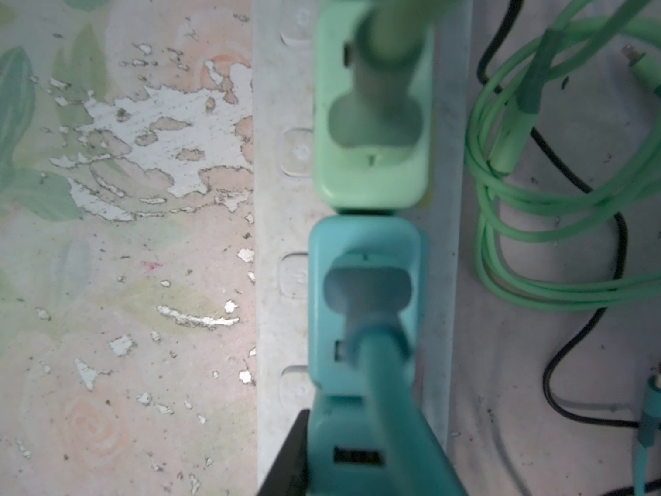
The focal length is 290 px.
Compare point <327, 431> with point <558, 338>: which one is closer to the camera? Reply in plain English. Between point <327, 431> and point <558, 338>, the one closer to the camera is point <327, 431>.
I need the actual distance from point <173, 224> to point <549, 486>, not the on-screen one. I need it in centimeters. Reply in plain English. The real-world distance between point <173, 224> and point <549, 486> is approximately 22.6 cm.
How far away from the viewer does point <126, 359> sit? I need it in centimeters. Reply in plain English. Measured from the camera, point <126, 359> is 15.8 cm away.
